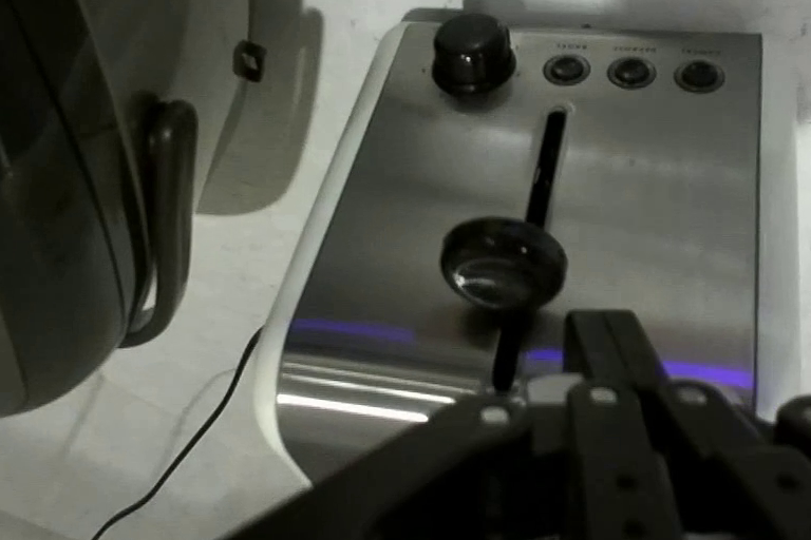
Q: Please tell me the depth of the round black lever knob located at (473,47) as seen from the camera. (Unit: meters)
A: 0.261 m, roughly.
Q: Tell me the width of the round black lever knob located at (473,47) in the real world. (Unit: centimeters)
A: 2.7 cm wide.
